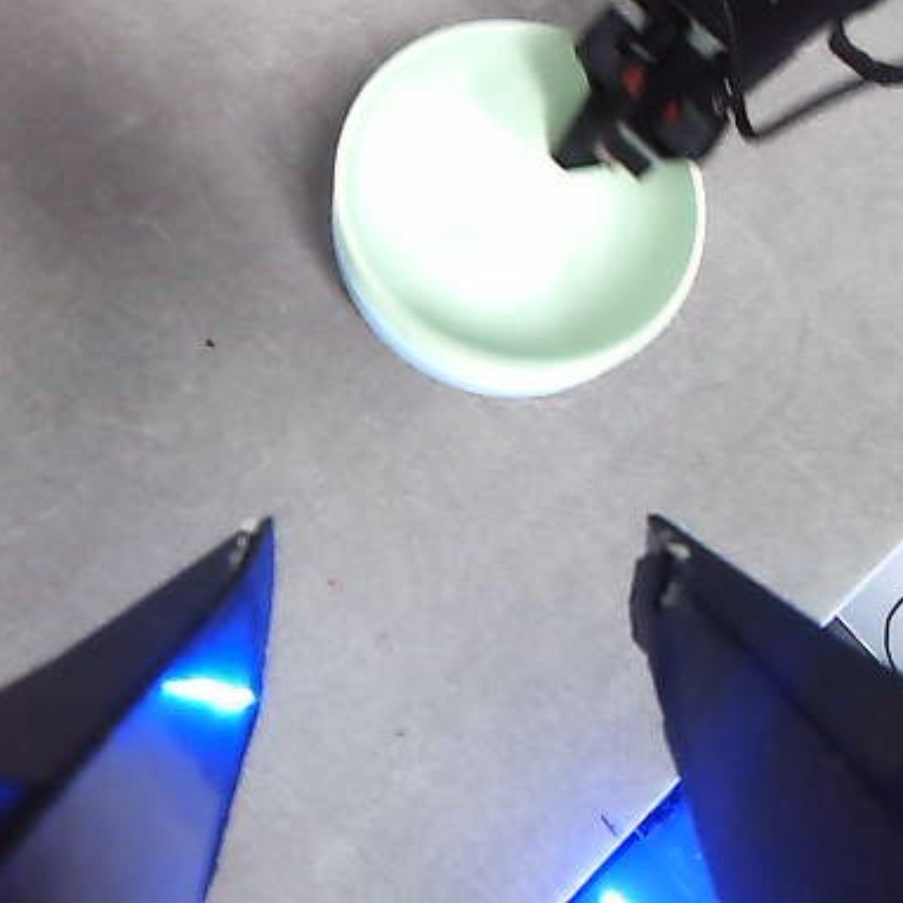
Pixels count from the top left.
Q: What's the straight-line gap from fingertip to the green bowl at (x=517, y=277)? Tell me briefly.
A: About 32.6 cm straight-line.
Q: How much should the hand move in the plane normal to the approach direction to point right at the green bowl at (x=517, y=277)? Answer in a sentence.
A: Shift 2.3 cm right and 6.0 cm down.
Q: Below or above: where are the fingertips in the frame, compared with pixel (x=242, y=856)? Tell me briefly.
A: The fingertips appear above pixel (x=242, y=856) in the frame.
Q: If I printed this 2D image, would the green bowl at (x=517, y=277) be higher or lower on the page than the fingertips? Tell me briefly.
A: In the 2D image, the green bowl at (x=517, y=277) appears higher than the fingertips.
